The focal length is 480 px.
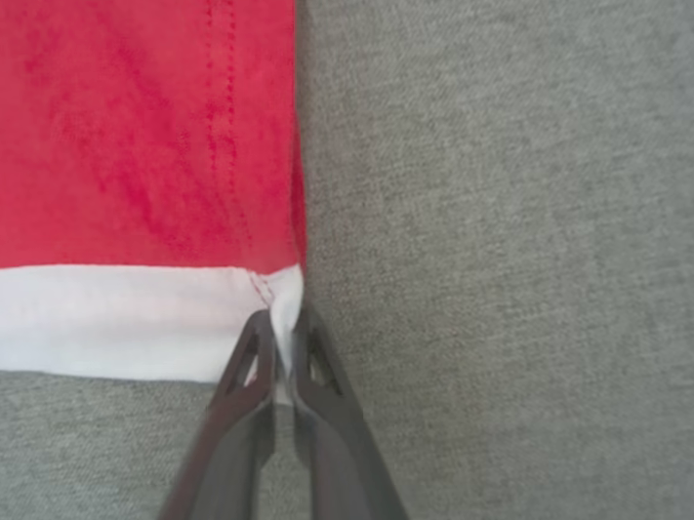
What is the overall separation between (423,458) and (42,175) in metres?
0.101

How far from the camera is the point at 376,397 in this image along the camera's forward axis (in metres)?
0.098

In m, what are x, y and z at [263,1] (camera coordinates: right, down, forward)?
(-0.017, -0.053, 0.098)

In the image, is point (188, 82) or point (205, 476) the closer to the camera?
point (205, 476)

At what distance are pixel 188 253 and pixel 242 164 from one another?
0.071 feet

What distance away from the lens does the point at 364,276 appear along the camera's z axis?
9.5cm

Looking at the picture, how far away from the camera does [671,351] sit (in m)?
0.096

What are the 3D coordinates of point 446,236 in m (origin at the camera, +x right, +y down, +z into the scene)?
(0.019, -0.005, 0.095)

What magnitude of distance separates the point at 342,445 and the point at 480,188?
0.056 metres

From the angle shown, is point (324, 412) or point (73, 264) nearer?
point (324, 412)

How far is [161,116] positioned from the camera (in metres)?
0.097

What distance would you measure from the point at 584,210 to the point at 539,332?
25 millimetres

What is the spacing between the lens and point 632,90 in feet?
0.310

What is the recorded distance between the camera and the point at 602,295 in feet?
0.313

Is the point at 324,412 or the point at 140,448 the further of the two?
the point at 140,448

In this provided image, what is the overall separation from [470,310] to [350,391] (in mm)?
32

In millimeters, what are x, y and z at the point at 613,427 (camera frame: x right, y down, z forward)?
(52, 33, 97)

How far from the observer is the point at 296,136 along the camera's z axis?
98mm

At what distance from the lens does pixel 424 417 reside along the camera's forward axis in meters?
0.098

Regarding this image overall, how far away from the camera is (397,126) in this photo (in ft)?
0.316
